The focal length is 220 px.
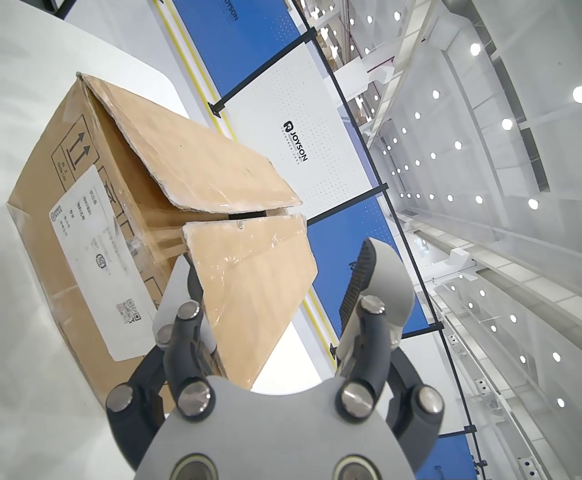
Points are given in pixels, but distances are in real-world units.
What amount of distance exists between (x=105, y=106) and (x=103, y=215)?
7.1cm

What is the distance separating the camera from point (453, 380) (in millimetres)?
2123

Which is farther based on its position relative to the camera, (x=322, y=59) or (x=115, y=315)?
(x=322, y=59)

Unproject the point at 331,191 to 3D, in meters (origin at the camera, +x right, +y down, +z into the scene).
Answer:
(0.446, -0.467, 2.167)

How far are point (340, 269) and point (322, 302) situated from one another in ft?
1.47

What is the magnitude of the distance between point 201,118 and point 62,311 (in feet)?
7.03

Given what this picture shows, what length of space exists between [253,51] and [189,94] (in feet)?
2.37

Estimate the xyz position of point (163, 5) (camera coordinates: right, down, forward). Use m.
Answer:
(-1.228, -2.384, 2.001)

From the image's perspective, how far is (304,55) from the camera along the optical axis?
1.88 metres

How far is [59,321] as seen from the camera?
193 mm

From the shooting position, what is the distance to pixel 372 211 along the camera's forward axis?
6.897 ft

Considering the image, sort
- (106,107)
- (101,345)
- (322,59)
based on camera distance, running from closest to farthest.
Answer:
(106,107), (101,345), (322,59)

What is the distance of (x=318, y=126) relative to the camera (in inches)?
80.01

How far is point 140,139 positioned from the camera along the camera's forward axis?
0.14 meters

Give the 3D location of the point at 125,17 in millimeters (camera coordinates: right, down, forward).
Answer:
(-1207, -1690, 1476)

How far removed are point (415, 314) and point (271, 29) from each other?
300.3 cm

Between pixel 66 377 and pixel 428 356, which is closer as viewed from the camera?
pixel 66 377

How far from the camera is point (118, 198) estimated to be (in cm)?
13.5

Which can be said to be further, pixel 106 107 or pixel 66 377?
pixel 66 377

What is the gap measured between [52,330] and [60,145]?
0.547 feet

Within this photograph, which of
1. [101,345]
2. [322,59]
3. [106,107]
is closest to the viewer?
[106,107]

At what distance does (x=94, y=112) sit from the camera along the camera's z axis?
0.431 ft

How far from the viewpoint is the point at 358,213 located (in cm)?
213.9
